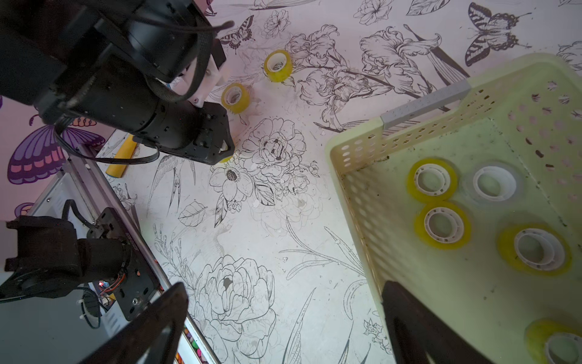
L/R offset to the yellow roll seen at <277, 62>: 1.8cm left
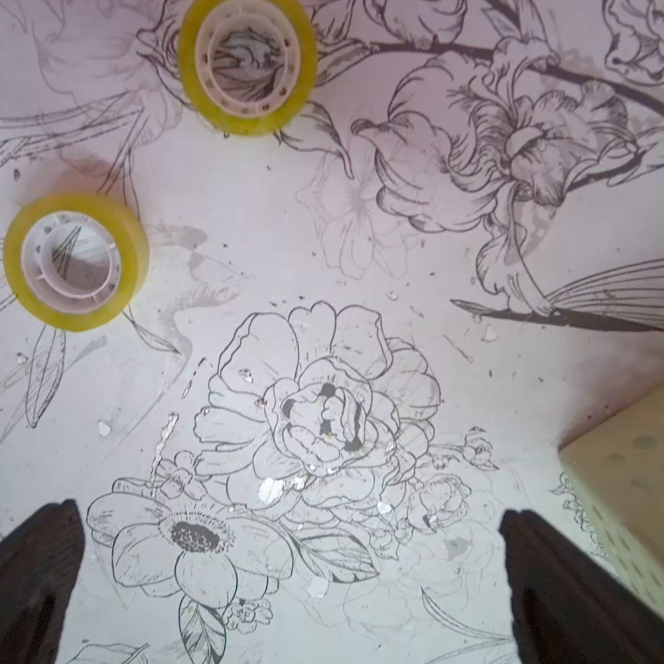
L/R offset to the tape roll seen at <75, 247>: 8.8cm left
